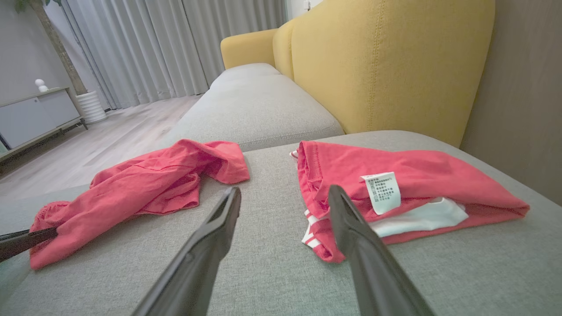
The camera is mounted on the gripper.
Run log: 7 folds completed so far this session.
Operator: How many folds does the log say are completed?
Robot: 7 folds
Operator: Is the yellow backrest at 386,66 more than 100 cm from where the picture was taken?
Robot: nope
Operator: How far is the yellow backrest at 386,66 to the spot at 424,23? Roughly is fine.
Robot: 10 cm
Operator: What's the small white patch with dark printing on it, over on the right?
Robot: It looks like a printed care label or tag on the fabric.
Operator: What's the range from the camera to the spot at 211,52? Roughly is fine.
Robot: 320 cm
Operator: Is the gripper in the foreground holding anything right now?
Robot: No, nothing between its fingers
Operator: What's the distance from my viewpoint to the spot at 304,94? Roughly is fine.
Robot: 85 cm
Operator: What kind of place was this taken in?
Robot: It looks like a living room with a wood-look floor and curtains in the background.
